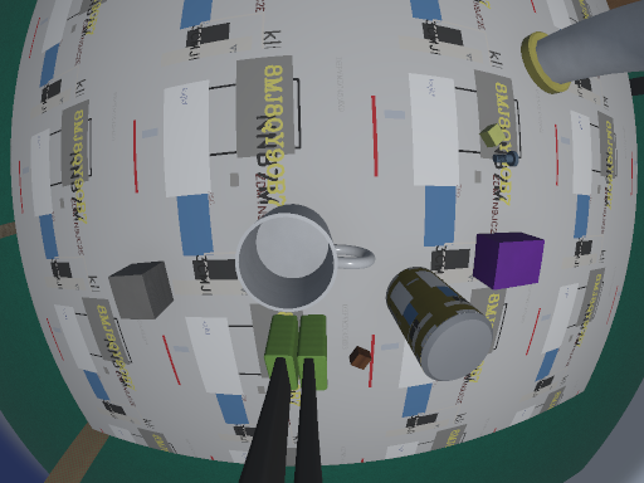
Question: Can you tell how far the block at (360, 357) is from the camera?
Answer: The range from the camera to the block at (360, 357) is 11.9 inches.

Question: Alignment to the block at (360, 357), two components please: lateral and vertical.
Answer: The end effector points straight at the block at (360, 357) after shifting 2.0 inches to the right and 7.2 inches down.

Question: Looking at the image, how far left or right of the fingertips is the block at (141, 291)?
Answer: The left/right gap between the gripper fingers and the block at (141, 291) measures 7.0 inches to the left.

